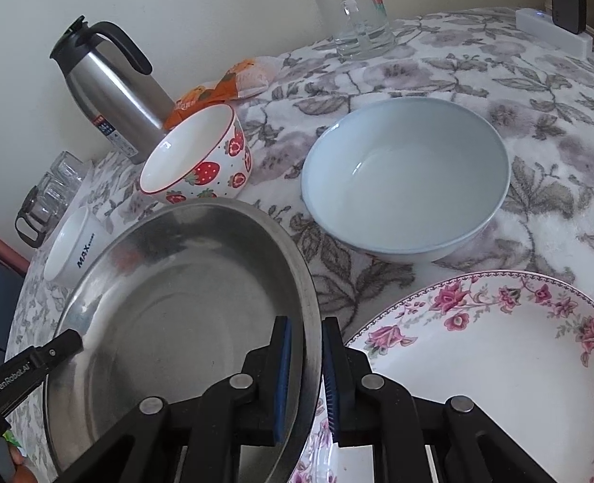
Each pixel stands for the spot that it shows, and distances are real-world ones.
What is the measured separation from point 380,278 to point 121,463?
0.16 metres

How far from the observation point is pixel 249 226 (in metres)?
0.16

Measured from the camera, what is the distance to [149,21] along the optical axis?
14.84 inches

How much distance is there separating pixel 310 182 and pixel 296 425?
0.402 ft

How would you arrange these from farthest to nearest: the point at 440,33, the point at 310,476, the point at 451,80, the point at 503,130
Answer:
1. the point at 440,33
2. the point at 451,80
3. the point at 503,130
4. the point at 310,476

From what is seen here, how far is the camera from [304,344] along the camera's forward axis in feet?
0.35

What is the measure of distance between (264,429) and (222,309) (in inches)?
4.41

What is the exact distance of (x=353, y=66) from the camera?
310 mm

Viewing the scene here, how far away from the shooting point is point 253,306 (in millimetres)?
162

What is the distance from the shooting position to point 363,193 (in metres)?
0.18

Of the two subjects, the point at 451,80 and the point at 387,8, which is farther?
the point at 387,8

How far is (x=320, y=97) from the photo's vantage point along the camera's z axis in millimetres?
293

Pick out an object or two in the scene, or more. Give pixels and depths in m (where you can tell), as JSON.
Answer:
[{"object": "white power strip", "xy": [554, 33]}, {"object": "white square bowl", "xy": [74, 252], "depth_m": 0.266}, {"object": "pale blue bowl", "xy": [406, 178], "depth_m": 0.171}, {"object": "strawberry bowl", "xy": [196, 164]}, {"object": "pink-flowered plate", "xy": [511, 370], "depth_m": 0.108}, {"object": "glass mug", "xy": [356, 16]}]

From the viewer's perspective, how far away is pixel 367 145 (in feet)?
0.60

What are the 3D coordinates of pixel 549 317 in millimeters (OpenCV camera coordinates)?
(126, 37, 102)

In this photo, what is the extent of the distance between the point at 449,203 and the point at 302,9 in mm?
450

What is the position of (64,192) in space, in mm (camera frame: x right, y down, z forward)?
(-548, -118, 524)
